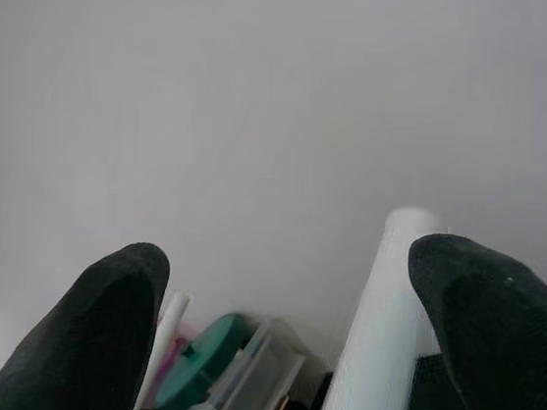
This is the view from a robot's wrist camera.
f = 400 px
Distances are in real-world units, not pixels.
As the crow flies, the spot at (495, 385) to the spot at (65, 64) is 93.3 cm.
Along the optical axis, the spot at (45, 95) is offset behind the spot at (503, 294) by 77.0 cm.
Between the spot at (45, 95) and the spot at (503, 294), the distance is 96.8 cm.
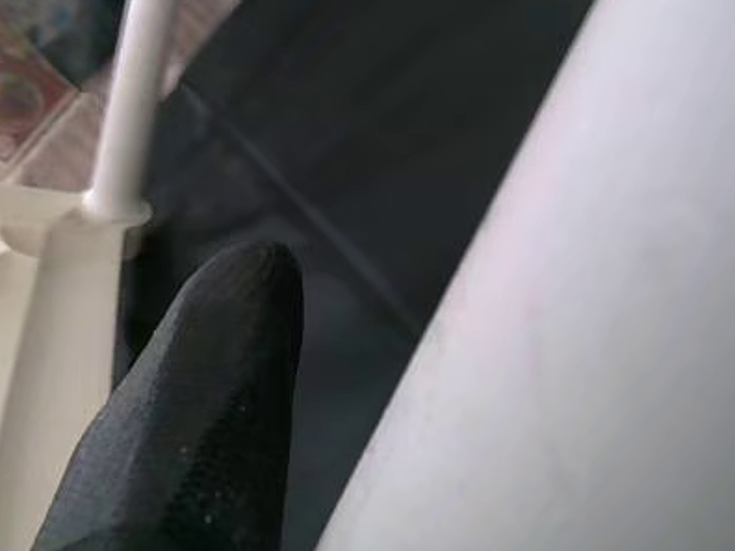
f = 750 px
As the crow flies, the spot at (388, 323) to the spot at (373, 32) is 25.1 cm.
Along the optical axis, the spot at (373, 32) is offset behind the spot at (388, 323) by 17.0 cm.
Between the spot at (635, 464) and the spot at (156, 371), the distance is 4.4 cm.
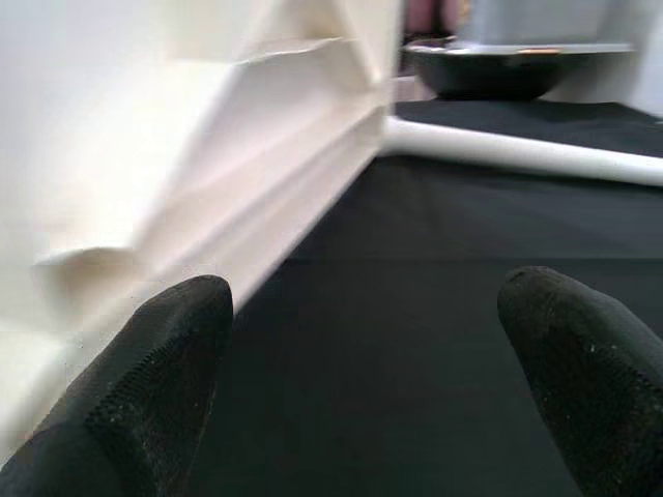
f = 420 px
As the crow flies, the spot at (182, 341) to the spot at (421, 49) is 91.1 cm.
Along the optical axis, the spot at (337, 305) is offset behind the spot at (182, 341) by 19.3 cm.
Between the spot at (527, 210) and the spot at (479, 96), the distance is 53.6 cm.
